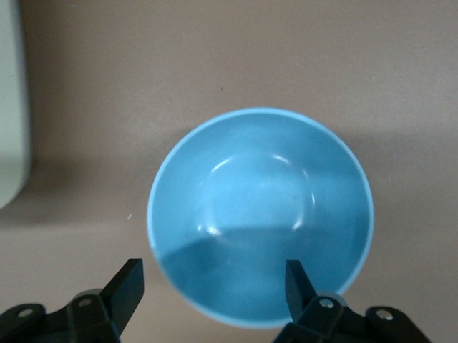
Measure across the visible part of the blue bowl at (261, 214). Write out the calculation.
Physical span ≈ 14.0 cm
Edges: (161, 268), (357, 162)
Span in pixels = sqrt((357 - 161)^2 + (268 - 162)^2) = 223 px
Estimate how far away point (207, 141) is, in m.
0.181
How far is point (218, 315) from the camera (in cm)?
16.5
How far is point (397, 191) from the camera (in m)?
0.215
